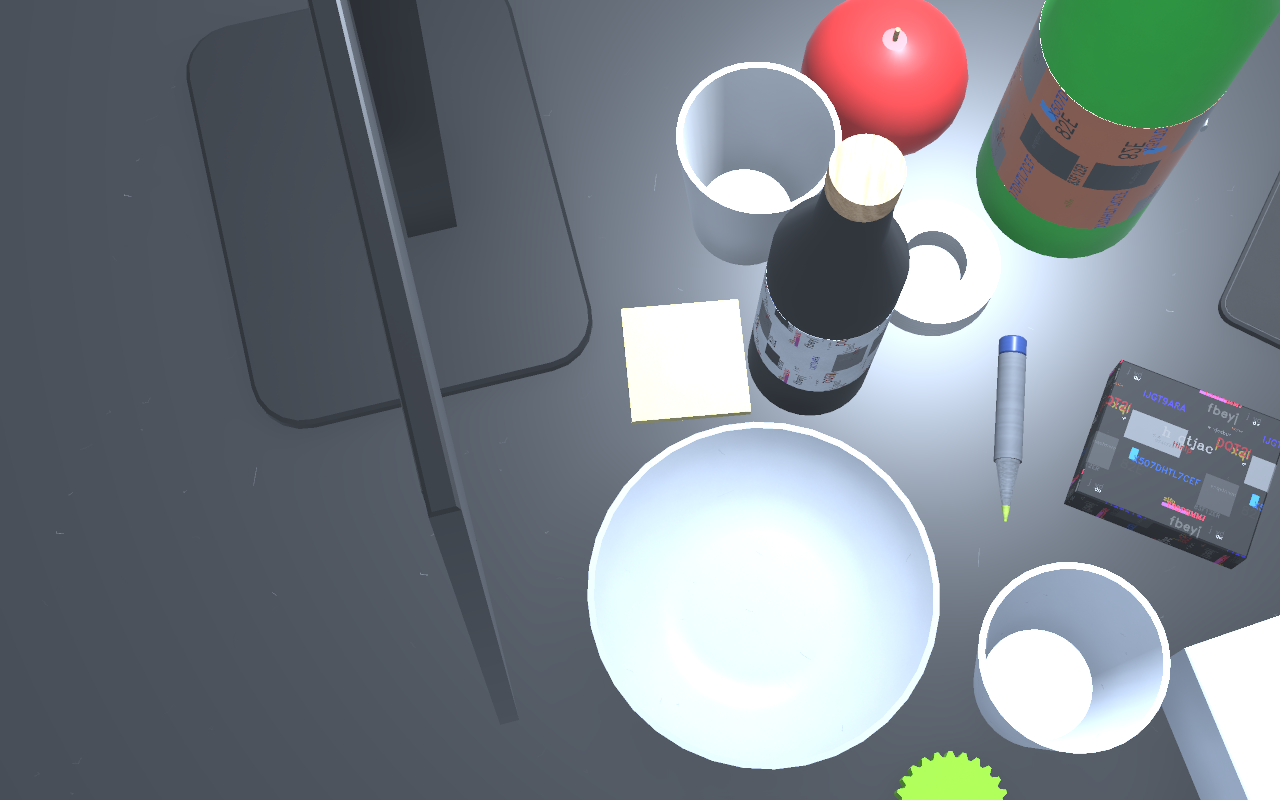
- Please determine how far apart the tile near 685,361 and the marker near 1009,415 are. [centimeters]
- 15.9 cm.
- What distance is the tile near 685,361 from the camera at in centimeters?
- 98.3 cm.
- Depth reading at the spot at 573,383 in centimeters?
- 98.4 cm.
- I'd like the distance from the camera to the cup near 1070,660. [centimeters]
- 94.4 cm.
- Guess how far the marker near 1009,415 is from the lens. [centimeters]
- 96.9 cm.
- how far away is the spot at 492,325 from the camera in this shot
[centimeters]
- 98.2 cm.
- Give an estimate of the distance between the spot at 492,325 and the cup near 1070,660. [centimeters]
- 32.1 cm.
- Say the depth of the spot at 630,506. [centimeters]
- 94.0 cm.
